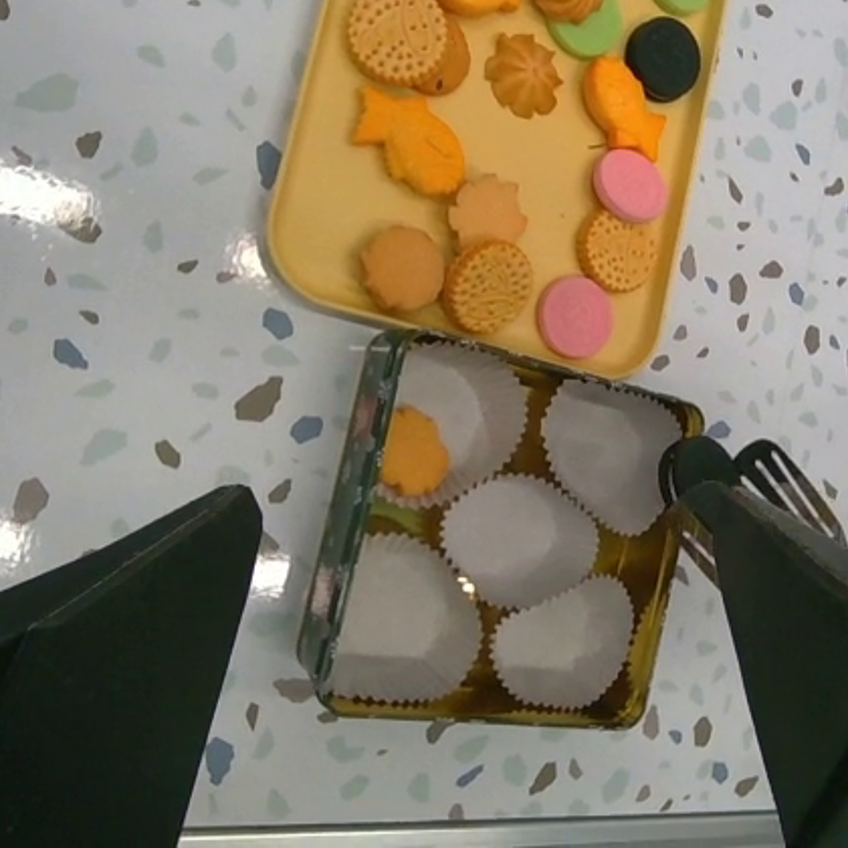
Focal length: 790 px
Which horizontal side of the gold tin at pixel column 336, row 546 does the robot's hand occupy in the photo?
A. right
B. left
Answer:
A
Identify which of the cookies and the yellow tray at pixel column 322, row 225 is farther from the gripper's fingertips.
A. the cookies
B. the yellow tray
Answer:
A
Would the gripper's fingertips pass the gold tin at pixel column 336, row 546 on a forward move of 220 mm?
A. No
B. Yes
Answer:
B
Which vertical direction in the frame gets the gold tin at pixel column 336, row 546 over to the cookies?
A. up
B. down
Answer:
A
